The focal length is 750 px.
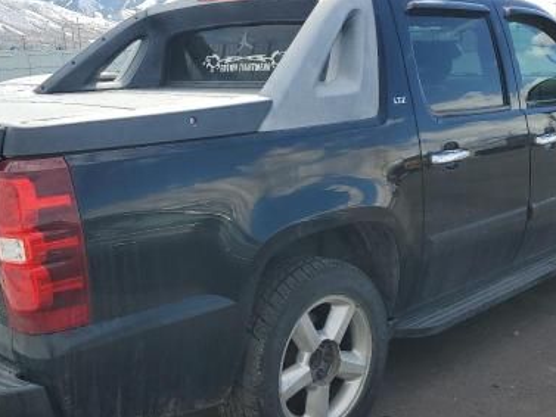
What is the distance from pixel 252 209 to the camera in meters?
2.61

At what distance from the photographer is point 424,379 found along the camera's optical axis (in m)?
3.83

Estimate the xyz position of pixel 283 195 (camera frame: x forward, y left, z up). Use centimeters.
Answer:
(271, -2, 5)

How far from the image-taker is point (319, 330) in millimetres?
3059

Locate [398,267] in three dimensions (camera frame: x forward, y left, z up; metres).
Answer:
(3.32, -0.53, -0.26)

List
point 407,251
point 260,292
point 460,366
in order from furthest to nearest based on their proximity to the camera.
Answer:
point 460,366
point 407,251
point 260,292

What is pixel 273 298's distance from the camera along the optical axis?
280 cm

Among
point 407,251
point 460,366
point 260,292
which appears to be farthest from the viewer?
point 460,366

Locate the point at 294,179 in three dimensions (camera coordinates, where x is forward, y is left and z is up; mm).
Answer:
(2754, -59, 107)

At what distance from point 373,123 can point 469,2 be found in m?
1.12

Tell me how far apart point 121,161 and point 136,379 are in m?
0.70

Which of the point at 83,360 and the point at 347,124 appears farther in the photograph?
the point at 347,124

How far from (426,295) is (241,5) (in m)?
1.67

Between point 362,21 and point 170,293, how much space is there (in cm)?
148

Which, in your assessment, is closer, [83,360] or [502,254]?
[83,360]

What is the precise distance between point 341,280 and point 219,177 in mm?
773

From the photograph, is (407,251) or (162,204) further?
(407,251)

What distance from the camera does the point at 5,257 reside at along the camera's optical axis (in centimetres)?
219

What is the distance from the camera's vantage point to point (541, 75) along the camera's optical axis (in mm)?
4234

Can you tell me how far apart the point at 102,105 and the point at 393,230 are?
131 cm

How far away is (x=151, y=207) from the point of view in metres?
2.32

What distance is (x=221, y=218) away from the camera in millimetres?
2512

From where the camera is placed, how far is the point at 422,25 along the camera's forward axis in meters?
3.51
